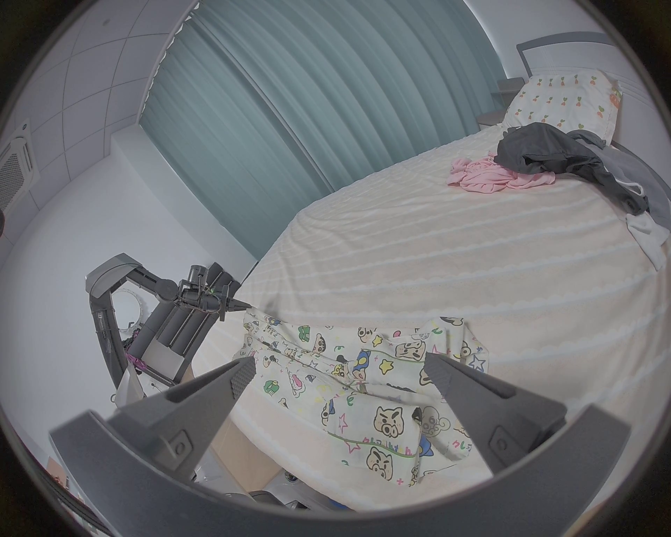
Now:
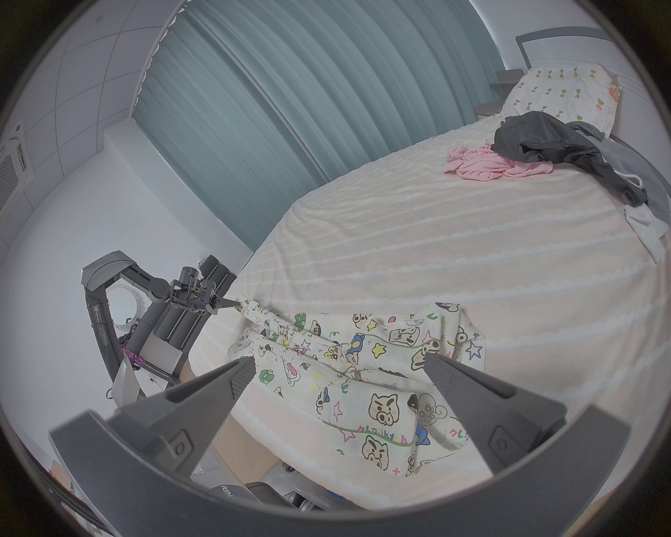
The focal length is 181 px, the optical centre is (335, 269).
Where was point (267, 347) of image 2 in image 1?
[272, 358]
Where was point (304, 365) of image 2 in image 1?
[310, 377]
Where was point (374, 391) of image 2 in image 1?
[379, 404]
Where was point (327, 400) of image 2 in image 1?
[332, 412]
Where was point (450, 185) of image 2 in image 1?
[454, 198]
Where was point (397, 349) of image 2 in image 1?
[404, 364]
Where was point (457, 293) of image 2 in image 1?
[461, 307]
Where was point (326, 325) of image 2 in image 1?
[331, 339]
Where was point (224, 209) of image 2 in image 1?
[228, 217]
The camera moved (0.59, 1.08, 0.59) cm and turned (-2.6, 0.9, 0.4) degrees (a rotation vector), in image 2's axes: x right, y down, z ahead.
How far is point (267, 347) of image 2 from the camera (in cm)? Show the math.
Same point in image 1: (272, 358)
Lens distortion: too large to triangulate
Estimated depth ~ 39.8 cm
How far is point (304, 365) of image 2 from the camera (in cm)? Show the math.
Same point in image 1: (310, 377)
Lens distortion: too large to triangulate
Estimated depth ~ 29.6 cm
